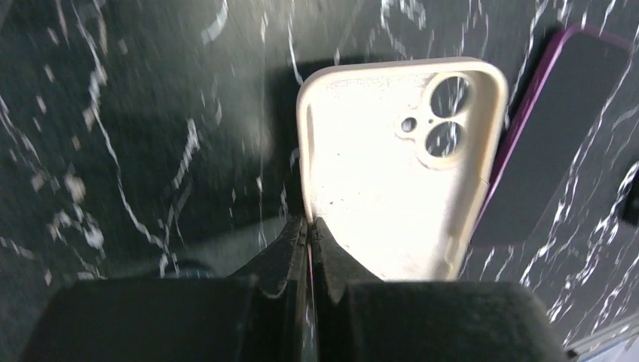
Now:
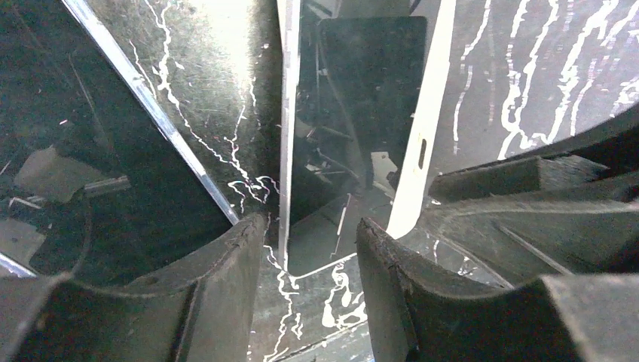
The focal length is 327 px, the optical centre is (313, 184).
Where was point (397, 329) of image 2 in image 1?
on the gripper
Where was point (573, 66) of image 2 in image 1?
[527, 277]
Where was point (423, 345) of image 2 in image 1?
on the gripper
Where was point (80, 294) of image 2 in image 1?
on the gripper
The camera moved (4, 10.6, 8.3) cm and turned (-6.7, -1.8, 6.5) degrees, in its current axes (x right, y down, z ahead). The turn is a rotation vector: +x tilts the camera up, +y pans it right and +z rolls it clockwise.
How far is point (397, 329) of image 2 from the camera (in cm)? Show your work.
Same point in image 1: it moves with the camera, so can't triangulate
Estimated depth ≈ 7.6 cm
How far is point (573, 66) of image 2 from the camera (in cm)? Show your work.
Same point in image 1: (527, 277)
Lens distortion: small
With the camera's turn undone = (527, 277) rotated by (6.7, 1.8, -6.5) degrees = (544, 213)
Disparity in y = 213 − 66 = 147 px
Pixels from centre = 213 − 184 = 29 px
Depth = (focal length × move down − pixels from centre × move ahead) ÷ disparity = (327 × 10.6 − 29 × 8.3) ÷ 147 = (3466.2 − 240.7) ÷ 147 = 3225.5 ÷ 147 = 21.9 cm
